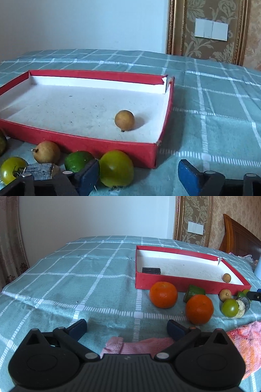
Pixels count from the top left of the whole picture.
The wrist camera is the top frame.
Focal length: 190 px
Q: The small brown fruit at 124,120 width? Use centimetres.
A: 2.7 centimetres
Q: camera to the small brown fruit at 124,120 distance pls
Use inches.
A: 9.3 inches
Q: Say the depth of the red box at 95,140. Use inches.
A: 7.0 inches
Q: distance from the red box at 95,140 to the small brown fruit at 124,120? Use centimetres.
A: 6.5 centimetres
